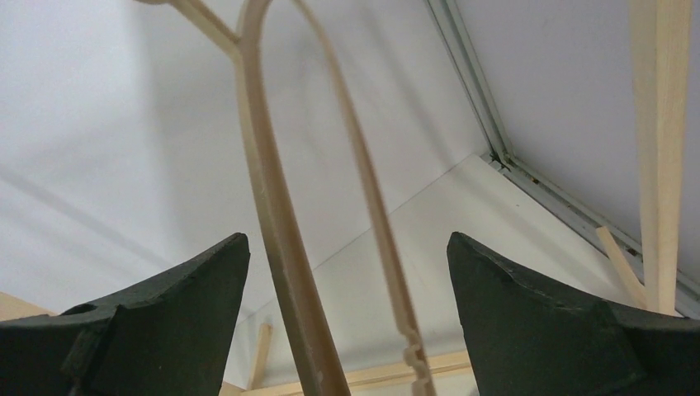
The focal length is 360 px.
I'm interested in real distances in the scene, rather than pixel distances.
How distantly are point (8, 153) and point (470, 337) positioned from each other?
622 mm

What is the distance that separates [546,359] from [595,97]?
0.40 m

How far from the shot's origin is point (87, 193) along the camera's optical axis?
52.9 cm

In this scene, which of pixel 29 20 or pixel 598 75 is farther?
pixel 29 20

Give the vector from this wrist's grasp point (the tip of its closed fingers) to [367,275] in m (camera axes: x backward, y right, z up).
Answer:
(-0.507, 0.029, -0.125)

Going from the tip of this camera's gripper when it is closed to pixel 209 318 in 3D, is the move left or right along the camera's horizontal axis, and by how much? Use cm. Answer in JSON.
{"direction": "left", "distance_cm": 4.1}

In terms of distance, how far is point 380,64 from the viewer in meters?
0.55

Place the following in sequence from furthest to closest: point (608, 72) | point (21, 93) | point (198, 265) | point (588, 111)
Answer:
point (21, 93) > point (588, 111) > point (608, 72) > point (198, 265)

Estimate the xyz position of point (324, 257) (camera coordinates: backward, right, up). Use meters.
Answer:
(-0.736, -0.058, -0.123)

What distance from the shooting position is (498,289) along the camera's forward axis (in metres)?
0.10

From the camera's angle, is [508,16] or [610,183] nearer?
[508,16]

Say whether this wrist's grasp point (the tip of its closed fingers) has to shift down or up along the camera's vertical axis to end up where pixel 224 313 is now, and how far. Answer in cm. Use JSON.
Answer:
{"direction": "down", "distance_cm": 2.2}

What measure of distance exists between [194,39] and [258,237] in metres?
0.34

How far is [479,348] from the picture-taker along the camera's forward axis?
114 millimetres

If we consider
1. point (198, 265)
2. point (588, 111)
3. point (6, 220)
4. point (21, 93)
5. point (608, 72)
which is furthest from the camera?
point (6, 220)

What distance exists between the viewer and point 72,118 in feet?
1.55

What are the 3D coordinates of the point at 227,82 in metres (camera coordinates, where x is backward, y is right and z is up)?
(-0.505, -0.179, 0.164)

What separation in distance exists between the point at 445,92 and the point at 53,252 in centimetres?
69.2

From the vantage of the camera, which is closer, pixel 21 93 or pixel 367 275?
pixel 21 93

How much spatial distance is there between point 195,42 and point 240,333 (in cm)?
56.4

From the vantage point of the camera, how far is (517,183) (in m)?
0.63

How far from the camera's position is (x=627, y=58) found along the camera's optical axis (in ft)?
1.03

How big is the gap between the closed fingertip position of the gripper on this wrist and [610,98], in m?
0.36

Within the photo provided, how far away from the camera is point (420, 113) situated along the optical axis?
2.031 feet

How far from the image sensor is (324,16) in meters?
0.49

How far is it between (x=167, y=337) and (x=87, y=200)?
57.9 cm

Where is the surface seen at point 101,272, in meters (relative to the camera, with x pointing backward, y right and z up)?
(-0.607, -0.433, -0.128)
